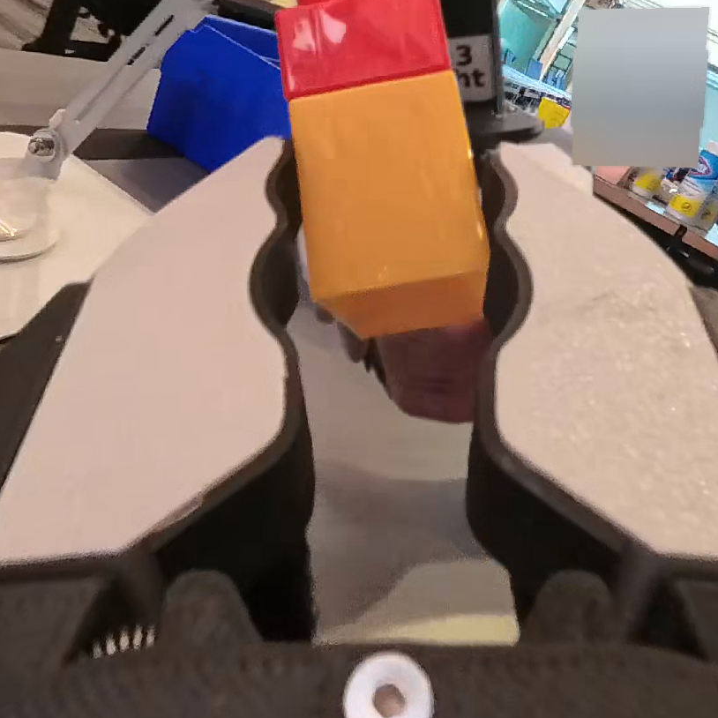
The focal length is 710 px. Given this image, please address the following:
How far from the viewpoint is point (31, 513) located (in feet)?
0.233

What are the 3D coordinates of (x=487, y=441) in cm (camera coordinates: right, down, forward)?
(1.3, 0.7, 7.5)

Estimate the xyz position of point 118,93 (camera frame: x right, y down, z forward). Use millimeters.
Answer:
(-131, -146, 371)

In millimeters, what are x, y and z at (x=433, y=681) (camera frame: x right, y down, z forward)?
(6, 22, 56)

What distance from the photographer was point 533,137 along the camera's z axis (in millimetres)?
253

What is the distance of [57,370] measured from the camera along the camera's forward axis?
0.273 ft

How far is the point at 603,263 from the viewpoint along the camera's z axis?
0.306 ft

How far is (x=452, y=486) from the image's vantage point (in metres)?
0.351

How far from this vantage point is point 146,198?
1.501ft

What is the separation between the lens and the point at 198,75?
510 mm

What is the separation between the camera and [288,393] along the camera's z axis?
80 millimetres

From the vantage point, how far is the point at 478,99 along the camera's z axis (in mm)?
287
